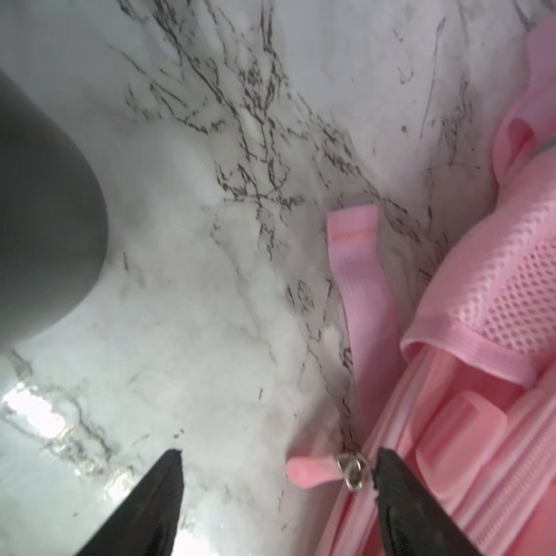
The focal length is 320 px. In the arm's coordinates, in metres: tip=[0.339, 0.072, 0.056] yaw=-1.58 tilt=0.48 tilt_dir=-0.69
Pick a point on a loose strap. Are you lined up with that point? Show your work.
Loose strap: at (364, 290)
Where the gripper would land: (236, 394)
Offset right in the image ≈ 0.062 m
Offset up in the image ≈ 0.041 m
Image right, in the arm's axes = (cos(yaw), sin(yaw)) = (cos(-1.58), sin(-1.58)) = (-0.009, -1.000)
Image up, in the arm's axes = (-sin(yaw), cos(yaw)) = (1.000, -0.009)
Move = offset right · image right + offset up · image up = 0.062 · (-0.009, -1.000) + 0.041 · (1.000, -0.009) = (0.040, -0.062) m
Target = tip + move = (0.339, 0.072) + (0.040, -0.062) = (0.379, 0.010) m
Length of the move = √(0.040² + (-0.062)²) = 0.074 m
Lined up (within 0.02 m)? 0.074 ≥ 0.02, so no
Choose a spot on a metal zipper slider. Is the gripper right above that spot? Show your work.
Metal zipper slider: at (350, 470)
Where the gripper would land: (236, 394)
Offset right in the image ≈ 0.040 m
Offset up in the image ≈ -0.024 m
Image right, in the arm's axes = (cos(yaw), sin(yaw)) = (cos(-1.58), sin(-1.58)) = (-0.009, -1.000)
Image up, in the arm's axes = (-sin(yaw), cos(yaw)) = (1.000, -0.009)
Move = offset right · image right + offset up · image up = 0.040 · (-0.009, -1.000) + (-0.024) · (1.000, -0.009) = (-0.024, -0.040) m
Target = tip + move = (0.339, 0.072) + (-0.024, -0.040) = (0.315, 0.032) m
Length of the move = √((-0.024)² + (-0.040)²) = 0.047 m
Lined up (within 0.02 m)? 0.047 ≥ 0.02, so no
